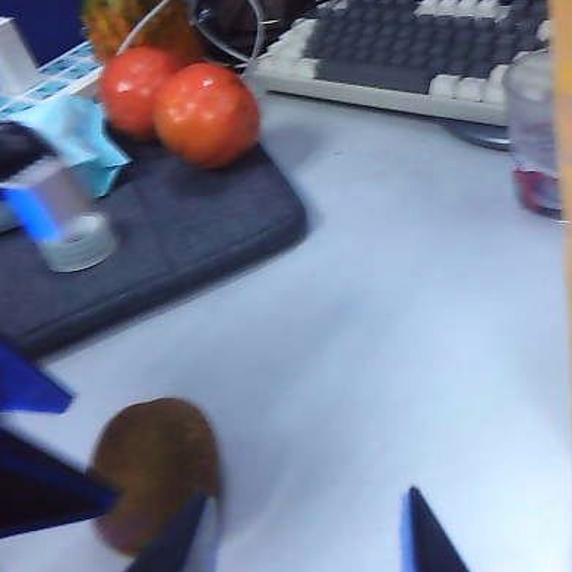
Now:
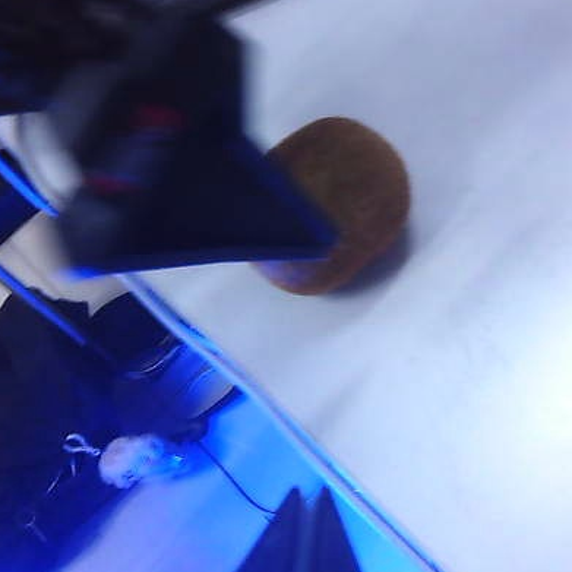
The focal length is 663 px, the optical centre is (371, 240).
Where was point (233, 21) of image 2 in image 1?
[124, 332]
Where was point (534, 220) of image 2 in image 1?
[390, 507]
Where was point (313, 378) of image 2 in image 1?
out of view
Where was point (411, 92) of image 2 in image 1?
[282, 393]
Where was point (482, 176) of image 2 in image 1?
[344, 468]
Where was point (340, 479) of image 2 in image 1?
out of view
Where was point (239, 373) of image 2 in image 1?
out of view
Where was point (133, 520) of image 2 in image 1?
out of view
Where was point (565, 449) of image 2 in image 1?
out of view
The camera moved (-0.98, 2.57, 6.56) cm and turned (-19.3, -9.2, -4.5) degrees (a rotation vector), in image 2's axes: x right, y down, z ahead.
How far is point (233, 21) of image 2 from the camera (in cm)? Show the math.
Match in image 1: (124, 332)
Lens distortion: small
Corrected for the turn = (124, 332) rotated by (19.3, 9.2, 4.5) degrees = (240, 92)
Disparity in y = 92 − 21 = 71 px
Pixels from centre = 92 − 240 = -148 px
Depth = (focal length × move down − pixels from centre × move ahead) ÷ disparity = (663 × 2.57 − (-148) × 6.56) ÷ 71 = (1703.91 − (-970.88)) ÷ 71 = 2674.79 ÷ 71 = 37.7 cm
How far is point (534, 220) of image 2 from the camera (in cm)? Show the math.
Match in image 1: (390, 507)
Lens distortion: small
Corrected for the turn = (390, 507) rotated by (19.3, 9.2, 4.5) degrees = (482, 277)
Disparity in y = 277 − 220 = 57 px
Pixels from centre = 277 − 240 = 37 px
Depth = (focal length × move down − pixels from centre × move ahead) ÷ disparity = (663 × 2.57 − 37 × 6.56) ÷ 57 = (1703.91 − 242.72) ÷ 57 = 1461.19 ÷ 57 = 25.6 cm
